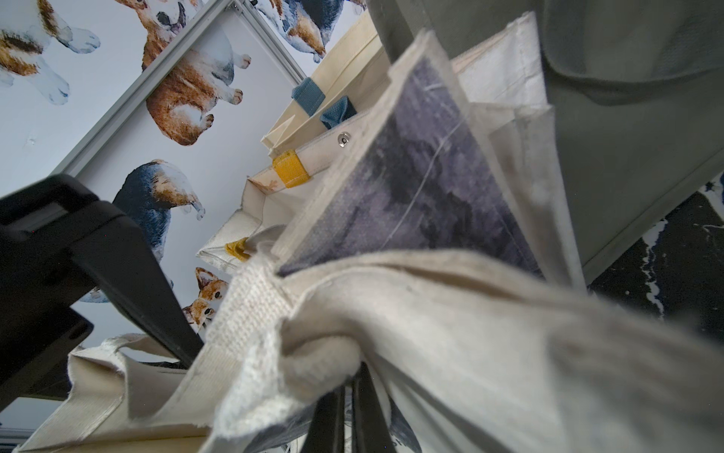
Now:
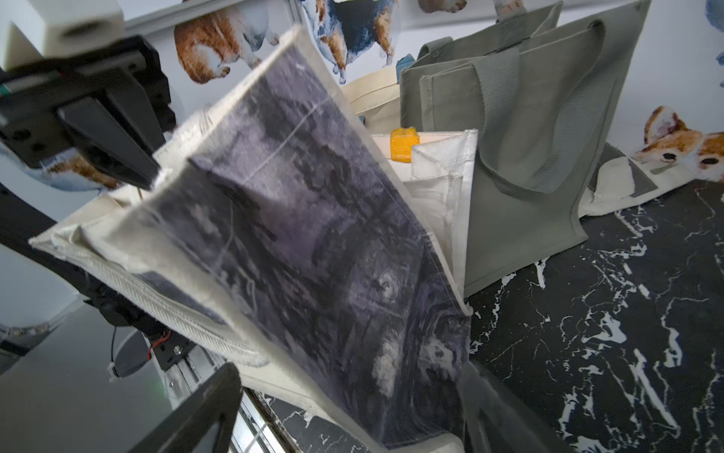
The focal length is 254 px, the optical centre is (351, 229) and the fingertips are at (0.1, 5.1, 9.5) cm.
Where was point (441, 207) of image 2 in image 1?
[521, 182]
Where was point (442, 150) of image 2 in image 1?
[475, 82]
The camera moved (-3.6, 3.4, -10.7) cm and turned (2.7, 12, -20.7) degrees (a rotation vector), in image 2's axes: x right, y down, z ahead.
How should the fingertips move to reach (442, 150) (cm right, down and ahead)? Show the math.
Match in image 1: (475, 82)
Lens distortion: small
Without the rotation = (475, 82) rotated by (-2.7, -12, 20.7) degrees = (450, 148)
Disparity in x = 450 - 442 = 8 px, too small to triangulate
Depth ≈ 27.0 cm
Right of the camera ≈ 9.7 cm
Down from the camera ≈ -7.8 cm
From the fingertips = (right, down, depth) - fingertips = (9.7, -7.8, 27.0) - (0.1, 5.1, 9.5) = (9.6, -12.9, 17.5) cm
If I closed now, would that point be between the fingertips? no
